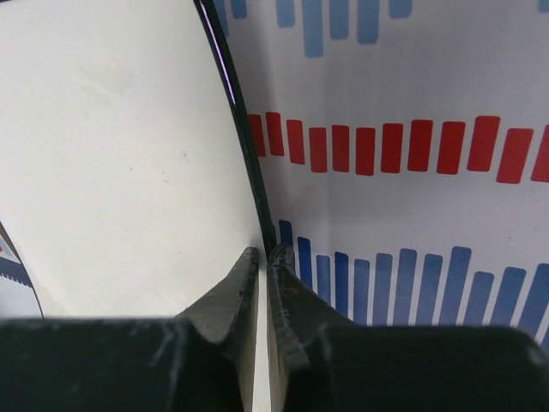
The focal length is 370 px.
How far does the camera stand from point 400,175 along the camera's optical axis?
122 millimetres

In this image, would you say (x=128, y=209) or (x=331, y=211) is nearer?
(x=331, y=211)

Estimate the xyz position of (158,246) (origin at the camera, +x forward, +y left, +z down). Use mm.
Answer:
(190, 60, 21)

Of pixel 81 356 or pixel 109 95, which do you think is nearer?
pixel 81 356

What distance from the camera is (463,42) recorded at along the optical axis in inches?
3.80

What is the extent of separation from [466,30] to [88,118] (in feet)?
0.484

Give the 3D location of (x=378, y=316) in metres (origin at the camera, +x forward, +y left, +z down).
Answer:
(0.157, -0.044, 0.047)

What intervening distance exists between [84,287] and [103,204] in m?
0.092

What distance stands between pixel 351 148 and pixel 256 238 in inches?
2.22

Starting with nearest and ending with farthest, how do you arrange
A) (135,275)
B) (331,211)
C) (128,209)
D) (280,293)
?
(280,293) < (331,211) < (128,209) < (135,275)

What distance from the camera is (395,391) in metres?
0.030

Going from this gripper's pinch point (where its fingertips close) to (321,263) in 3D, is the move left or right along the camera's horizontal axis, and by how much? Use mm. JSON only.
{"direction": "right", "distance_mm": 25}

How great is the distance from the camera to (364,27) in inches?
4.11

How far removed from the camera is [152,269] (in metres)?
0.204

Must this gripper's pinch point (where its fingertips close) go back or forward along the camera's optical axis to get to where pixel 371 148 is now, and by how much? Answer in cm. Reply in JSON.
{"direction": "back", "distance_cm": 2.8}

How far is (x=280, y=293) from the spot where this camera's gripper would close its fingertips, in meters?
0.056

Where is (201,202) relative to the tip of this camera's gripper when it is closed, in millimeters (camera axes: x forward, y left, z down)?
(10, 27, -21)

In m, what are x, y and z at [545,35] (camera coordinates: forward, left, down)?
(0.089, -0.064, -0.040)

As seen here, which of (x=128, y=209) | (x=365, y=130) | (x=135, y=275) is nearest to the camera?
(x=365, y=130)

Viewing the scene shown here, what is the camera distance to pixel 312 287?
16.5 centimetres

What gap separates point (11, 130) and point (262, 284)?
156mm

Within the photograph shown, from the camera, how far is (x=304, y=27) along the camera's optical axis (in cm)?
11.1

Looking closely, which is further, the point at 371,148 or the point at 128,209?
the point at 128,209

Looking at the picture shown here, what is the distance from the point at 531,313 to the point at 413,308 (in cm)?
3.9

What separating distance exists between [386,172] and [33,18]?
0.480 ft

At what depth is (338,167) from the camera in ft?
0.427

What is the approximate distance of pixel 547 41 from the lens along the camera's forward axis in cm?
8.9
